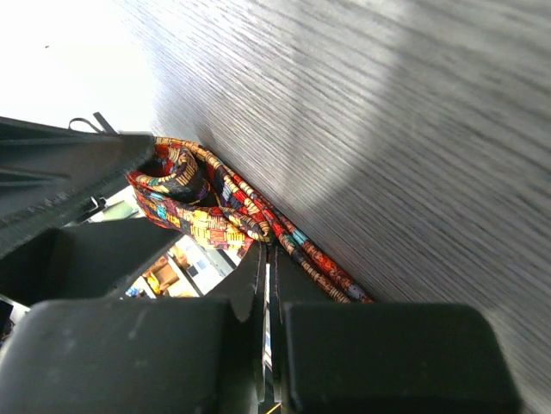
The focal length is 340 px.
Input: What's the depth of pixel (268,263) in this frame? Use a full sentence.
Output: From the lens, pixel (268,263) is about 12.0 centimeters away.
Input: Find which of pixel (85,124) and pixel (520,364) lies farther from the camera. Use a full sentence.
Output: Of pixel (85,124) and pixel (520,364), the camera is farther from pixel (85,124).
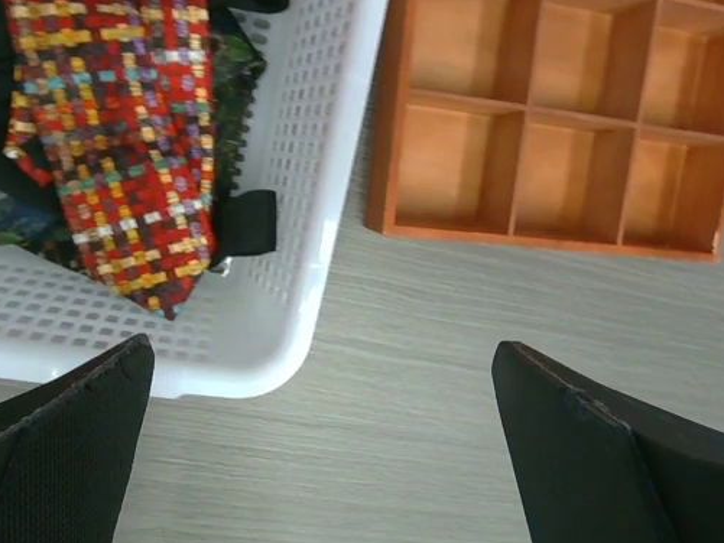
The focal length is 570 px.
Input: What's the depth of pixel (476,70) in this frame? Use a full sentence.
Output: From the lens, pixel (476,70) is about 40.2 centimeters away.
Input: Find which of pixel (506,221) and pixel (632,470) lies farther from the camera. Use a full sentence.
Output: Of pixel (506,221) and pixel (632,470), the camera is farther from pixel (506,221).
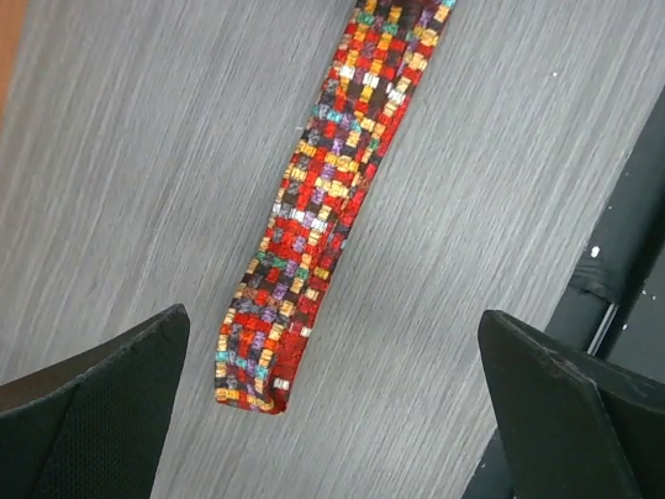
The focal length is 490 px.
Input: What's the depth of pixel (105,106) in this frame? Use a full sentence.
Output: From the lens, pixel (105,106) is about 27.4 centimeters away.
Input: Find which of pixel (52,474) and pixel (91,190) lies farther from the camera. Use a full sentence.
Output: Of pixel (52,474) and pixel (91,190), the camera is farther from pixel (91,190).
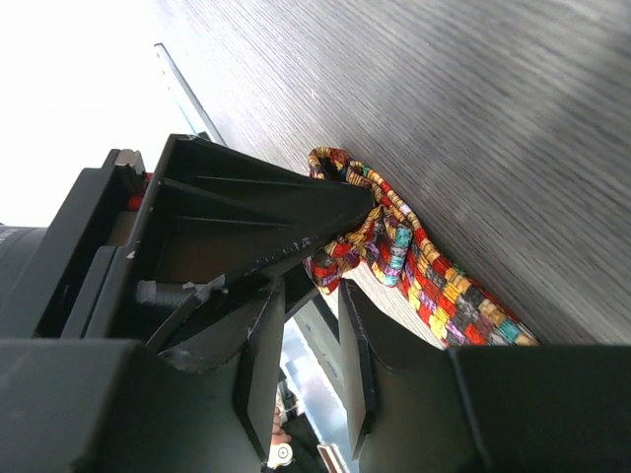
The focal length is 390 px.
Input: What's the depth of pixel (328,445) in this frame? Use a full sentence.
Output: From the lens, pixel (328,445) is about 64.7 centimeters away.
Input: Find which of pixel (375,167) and pixel (25,134) lies farther from the camera. Use a full sentence.
Output: Of pixel (375,167) and pixel (25,134), the camera is farther from pixel (25,134).
